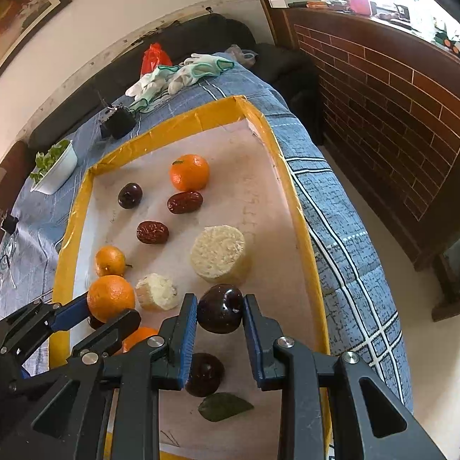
Q: If the gripper fingers can only open to 2 centimetres, is the orange at pixel (x=189, y=170) narrow enough to fit between them?
A: No
Q: camera frame: the location of the yellow-rimmed tray at pixel (x=251, y=194) relative to the orange at pixel (x=189, y=170), as left/right, up/down, forward/back distances? In centimeters, please.
A: Right 5.3 centimetres / down 2.3 centimetres / back 0.6 centimetres
